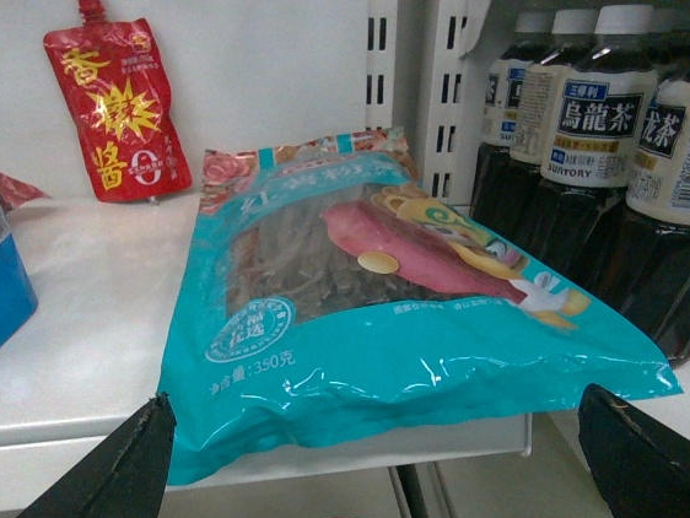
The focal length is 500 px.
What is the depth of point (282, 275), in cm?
25.8
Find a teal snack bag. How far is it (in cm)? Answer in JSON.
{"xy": [392, 308], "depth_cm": 21.2}
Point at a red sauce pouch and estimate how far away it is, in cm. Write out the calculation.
Position in the image: (117, 111)
Opposite edges: (71, 116), (169, 82)
Apparent size = √((169 - 71)² + (116 - 82)²) = 104 px
True size ≈ 9.2 cm
Depth = focal length · true size / apparent size = 500 · 9.2 / 104 = 44.2 cm
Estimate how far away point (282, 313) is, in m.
0.224
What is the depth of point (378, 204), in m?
0.302
